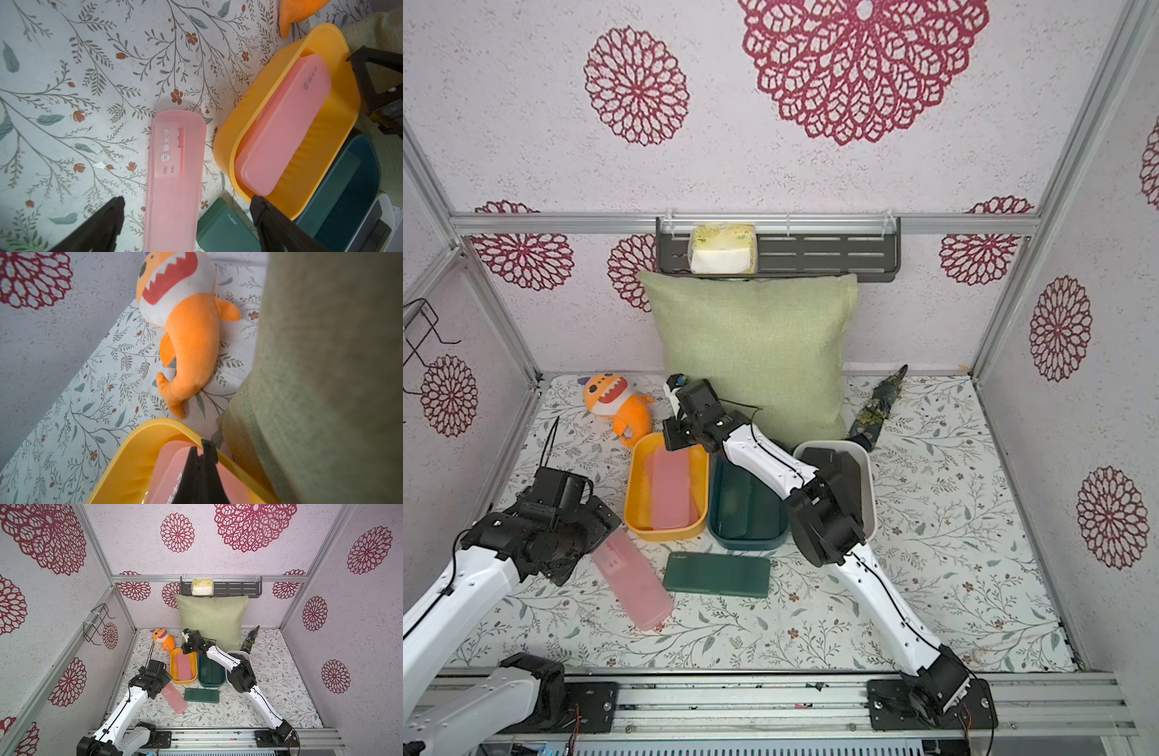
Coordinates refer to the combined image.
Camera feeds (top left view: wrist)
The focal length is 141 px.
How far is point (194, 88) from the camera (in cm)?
19.8
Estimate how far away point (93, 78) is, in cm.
15.9
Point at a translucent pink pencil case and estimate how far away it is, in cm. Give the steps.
Position in the image: (174, 174)
Endpoints: (147, 179), (201, 184)
Size in pixels = sqrt((201 - 147)**2 + (184 - 179)**2) = 54 px
True size ~ 7.3 cm
Depth = focal length * true size / size in pixels = 141 * 7.3 / 54 = 19.1 cm
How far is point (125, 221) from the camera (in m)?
0.18
